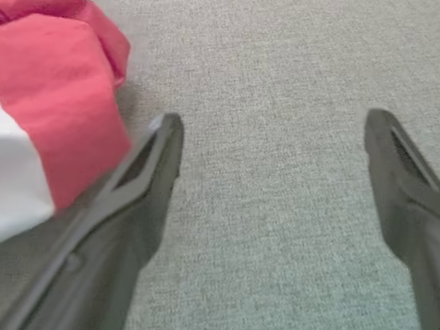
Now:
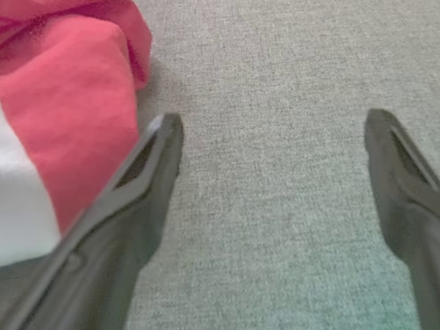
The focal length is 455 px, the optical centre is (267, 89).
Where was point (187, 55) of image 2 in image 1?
[176, 80]
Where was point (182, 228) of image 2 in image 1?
[172, 228]
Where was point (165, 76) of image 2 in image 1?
[156, 98]
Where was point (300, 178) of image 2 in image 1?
[275, 184]
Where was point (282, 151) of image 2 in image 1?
[259, 161]
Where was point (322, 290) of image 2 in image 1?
[291, 277]
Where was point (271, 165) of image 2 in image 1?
[249, 174]
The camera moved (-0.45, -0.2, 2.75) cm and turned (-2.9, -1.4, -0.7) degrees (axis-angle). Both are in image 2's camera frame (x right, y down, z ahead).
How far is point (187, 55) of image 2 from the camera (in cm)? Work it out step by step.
In image 1: (176, 80)
Lens distortion: small
With the camera's turn undone = (176, 80) rotated by (2.9, 1.4, 0.7) degrees = (188, 56)
Shift in x = 188 - 187 = 1 px, too small to triangulate
Depth ≈ 21.5 cm
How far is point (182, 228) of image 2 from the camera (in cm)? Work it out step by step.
In image 1: (172, 228)
Lens distortion: small
With the camera's turn undone = (172, 228) rotated by (2.9, 1.4, 0.7) degrees = (183, 202)
Shift in y = 202 - 228 = -26 px
Pixels from centre = 202 - 89 = 113 px
Depth = (focal length * move down - pixels from centre * move ahead) / shift = (455 * (-0.2) - 113 * 2.75) / (-26) = (-91 - 310.75) / (-26) = -401.75 / (-26) = 15.5 cm
